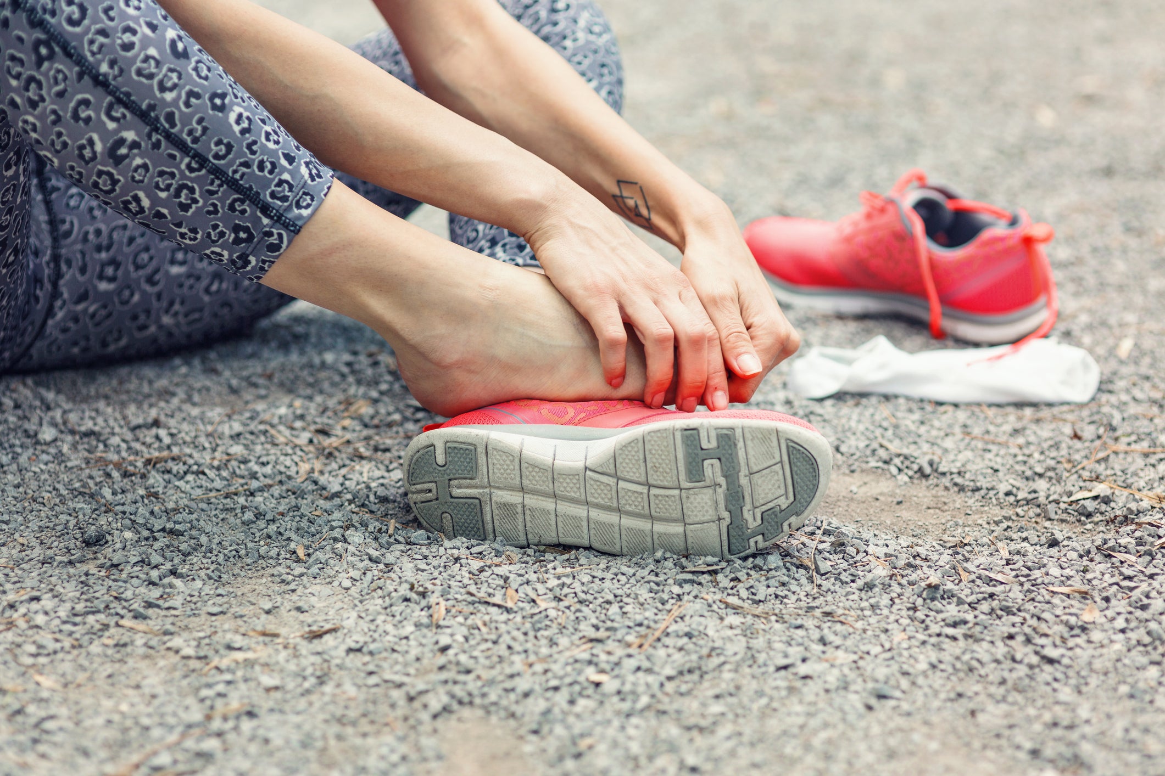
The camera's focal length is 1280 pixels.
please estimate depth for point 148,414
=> approximately 96.4 centimeters
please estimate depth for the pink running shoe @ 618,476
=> approximately 77.4 centimeters
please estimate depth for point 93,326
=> approximately 96.0 centimeters
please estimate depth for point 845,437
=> approximately 97.9 centimeters
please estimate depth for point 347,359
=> approximately 108.1 centimeters
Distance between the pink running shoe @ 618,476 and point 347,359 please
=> approximately 38.6 centimeters
